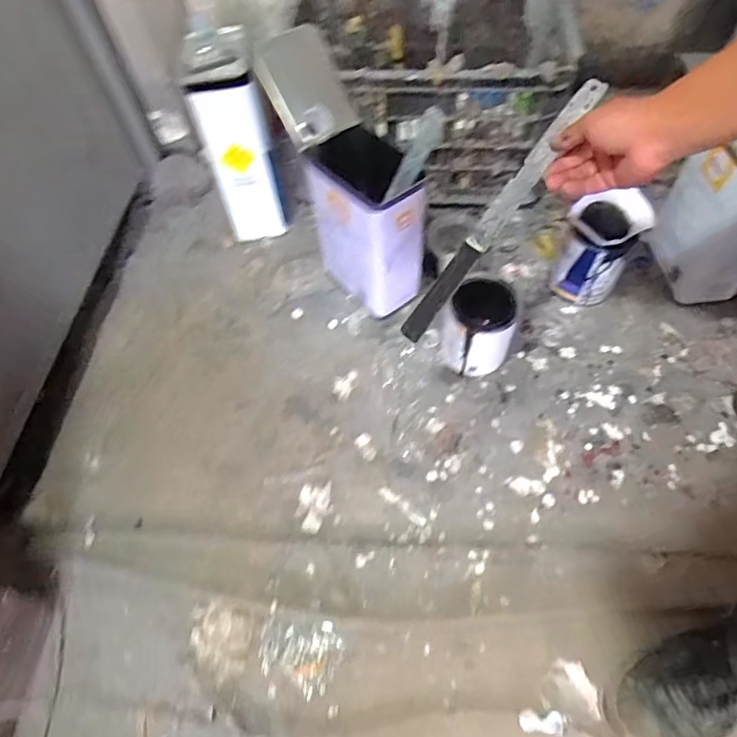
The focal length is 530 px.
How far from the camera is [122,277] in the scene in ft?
3.491

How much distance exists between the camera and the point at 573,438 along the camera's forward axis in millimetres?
802

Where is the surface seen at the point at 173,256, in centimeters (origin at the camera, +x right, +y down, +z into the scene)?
(-40.7, -23.3, 110.2)

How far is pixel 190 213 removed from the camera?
1146mm

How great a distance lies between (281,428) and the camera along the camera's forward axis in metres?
0.846

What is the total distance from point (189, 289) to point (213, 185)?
0.891ft

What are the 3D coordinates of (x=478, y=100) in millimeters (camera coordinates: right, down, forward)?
(181, -441, 878)

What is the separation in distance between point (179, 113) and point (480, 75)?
64.9cm

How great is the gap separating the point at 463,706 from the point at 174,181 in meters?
1.084

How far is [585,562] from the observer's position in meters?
0.711

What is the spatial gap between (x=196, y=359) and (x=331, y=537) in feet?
1.361

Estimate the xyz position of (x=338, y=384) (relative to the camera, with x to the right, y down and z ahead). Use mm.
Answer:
(-51, 26, 879)

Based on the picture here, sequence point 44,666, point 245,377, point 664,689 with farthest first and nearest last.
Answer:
point 245,377 > point 44,666 > point 664,689

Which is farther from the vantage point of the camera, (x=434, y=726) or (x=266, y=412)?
(x=266, y=412)

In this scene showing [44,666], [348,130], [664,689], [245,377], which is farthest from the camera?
[245,377]

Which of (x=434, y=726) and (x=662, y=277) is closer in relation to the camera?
(x=434, y=726)

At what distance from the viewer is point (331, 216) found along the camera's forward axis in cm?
81.7

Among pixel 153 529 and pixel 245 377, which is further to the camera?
pixel 245 377

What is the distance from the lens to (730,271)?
87.8cm

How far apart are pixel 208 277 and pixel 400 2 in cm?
68.1

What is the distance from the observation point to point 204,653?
0.671m

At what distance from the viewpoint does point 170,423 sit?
87.8 centimetres

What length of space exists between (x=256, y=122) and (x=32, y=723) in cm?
88.9
